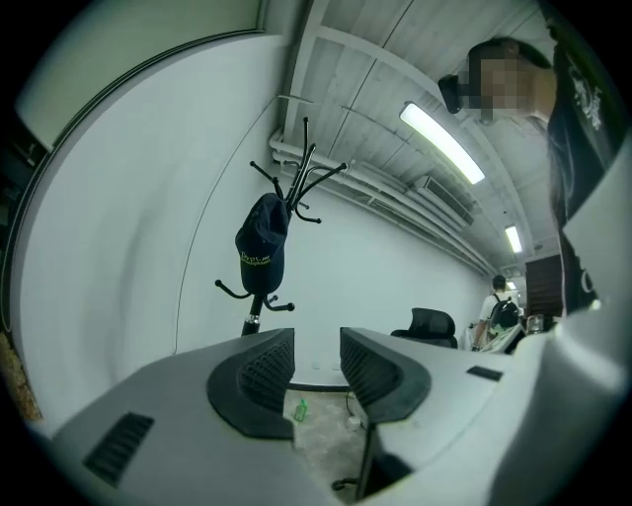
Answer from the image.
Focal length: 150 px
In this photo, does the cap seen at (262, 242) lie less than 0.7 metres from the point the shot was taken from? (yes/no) Yes.
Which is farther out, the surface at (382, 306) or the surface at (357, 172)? surface at (382, 306)
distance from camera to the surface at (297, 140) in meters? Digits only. 1.68
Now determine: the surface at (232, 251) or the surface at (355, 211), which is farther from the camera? surface at (355, 211)
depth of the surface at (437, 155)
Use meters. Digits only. 1.15
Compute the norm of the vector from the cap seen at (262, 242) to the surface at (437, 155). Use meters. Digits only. 1.91
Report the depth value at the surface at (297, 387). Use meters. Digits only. 1.39
